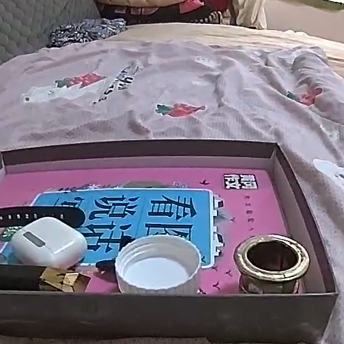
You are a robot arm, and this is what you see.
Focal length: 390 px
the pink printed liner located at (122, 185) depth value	0.371 m
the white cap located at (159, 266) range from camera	0.224 m
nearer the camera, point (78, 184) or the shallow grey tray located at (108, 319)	the shallow grey tray located at (108, 319)
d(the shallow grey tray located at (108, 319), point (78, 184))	0.202 m
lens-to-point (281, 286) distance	0.193 m
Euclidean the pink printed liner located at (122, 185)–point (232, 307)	0.205 m
